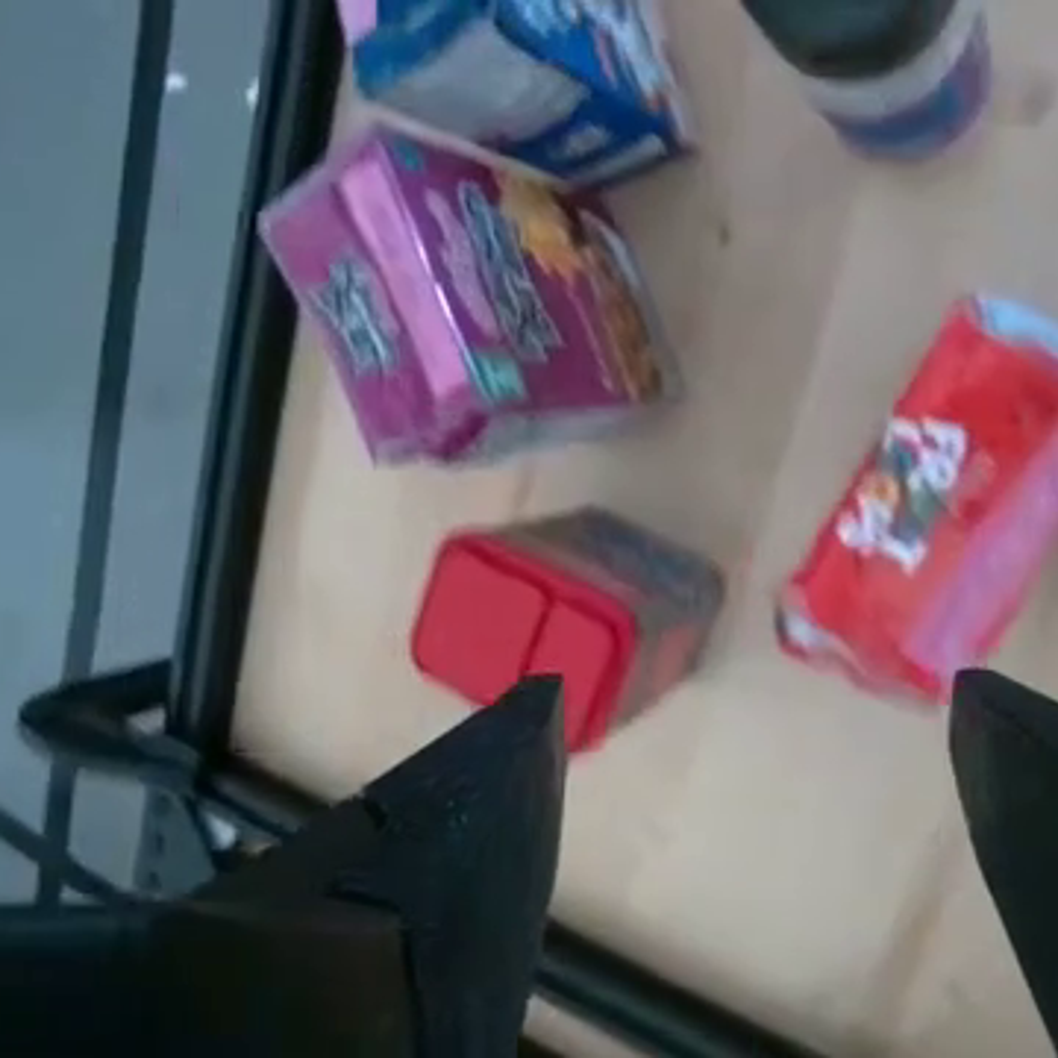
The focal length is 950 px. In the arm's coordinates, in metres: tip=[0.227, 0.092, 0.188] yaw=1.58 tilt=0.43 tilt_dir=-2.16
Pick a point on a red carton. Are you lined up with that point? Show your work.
Red carton: at (953, 536)
Spot straight below the gripper: (850, 609)
Error right in the image: about 0.017 m
Error up in the image: about 0.013 m
Image right, in the arm's axes = (cos(yaw), sin(yaw)) = (cos(1.58), sin(1.58)) = (-0.009, 1.000)
Image up, in the arm's axes = (-sin(yaw), cos(yaw)) = (-1.000, -0.009)
Move = error right * image right + error up * image up = 0.017 * (-0.009, 1.000) + 0.013 * (-1.000, -0.009) = (-0.013, 0.017) m
New position = tip + move = (0.227, 0.092) + (-0.013, 0.017) = (0.214, 0.109) m
Length of the move = sqrt((-0.013)^2 + 0.017^2) = 0.021 m
Lined up (within 0.02 m)? 0.021 >= 0.02, so no
